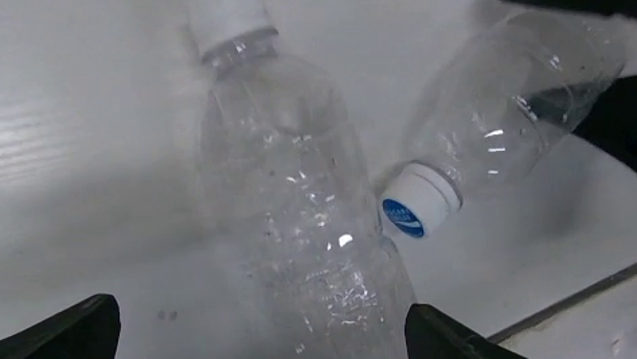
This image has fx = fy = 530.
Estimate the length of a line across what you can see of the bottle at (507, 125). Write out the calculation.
True size ~ 6.9 cm
Opposite edges: (450, 64), (539, 159)
Size in the image = sqrt((539 - 450)**2 + (159 - 64)**2) = 130 px
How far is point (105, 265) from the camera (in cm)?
22.5
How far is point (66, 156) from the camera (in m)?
0.214
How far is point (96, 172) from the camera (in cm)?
21.9
